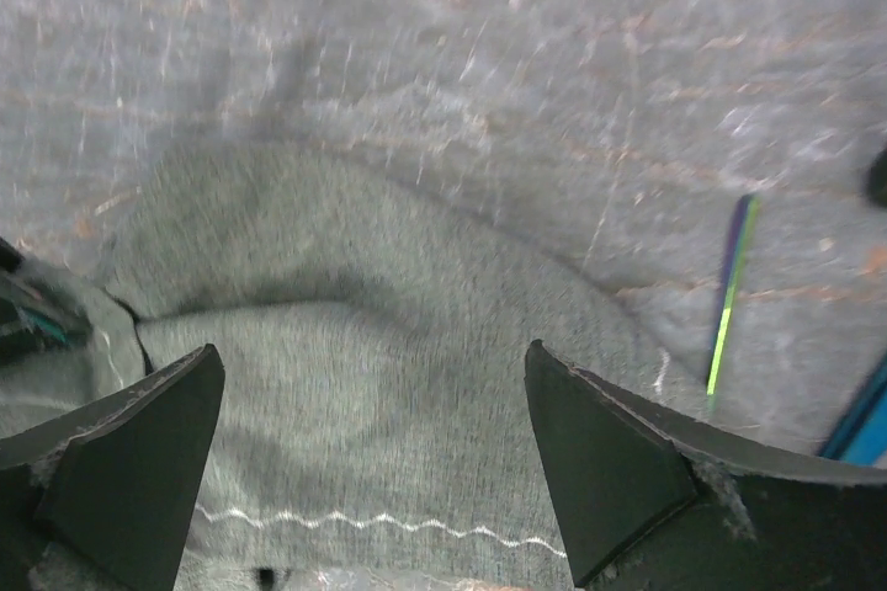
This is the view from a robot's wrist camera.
Does the TCP fall short of the cloth at (371, 307) after 1 in along its heading? Reply YES or NO.

YES

